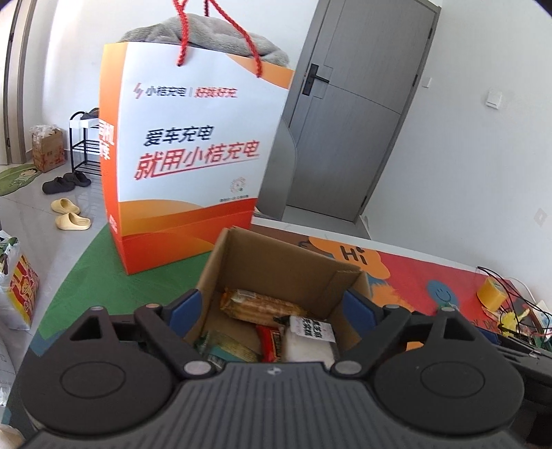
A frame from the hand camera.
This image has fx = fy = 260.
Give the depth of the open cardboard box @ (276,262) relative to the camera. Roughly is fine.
27 centimeters.
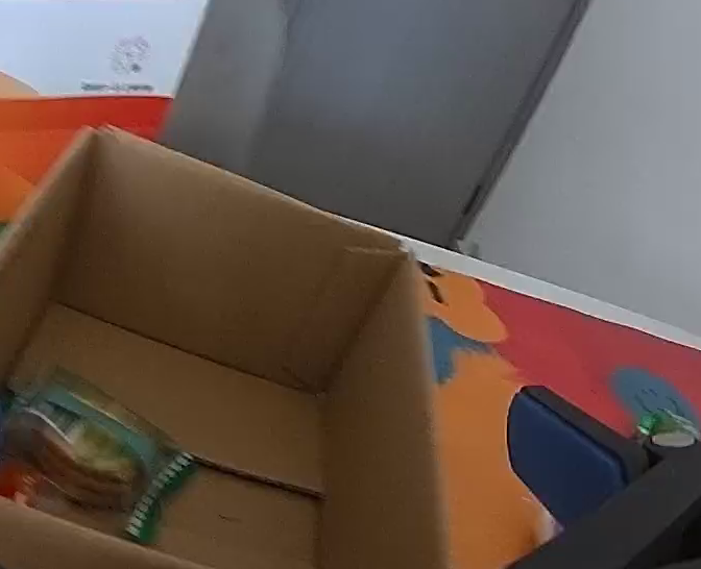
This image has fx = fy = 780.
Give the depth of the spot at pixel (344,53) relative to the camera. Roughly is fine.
194 centimeters.
